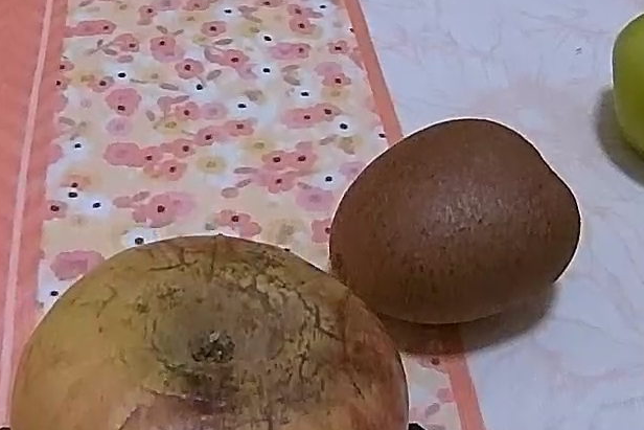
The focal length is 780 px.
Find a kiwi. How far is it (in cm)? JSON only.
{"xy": [457, 227], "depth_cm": 17.7}
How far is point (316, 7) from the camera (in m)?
0.280
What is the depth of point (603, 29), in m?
0.278
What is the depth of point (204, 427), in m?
0.114
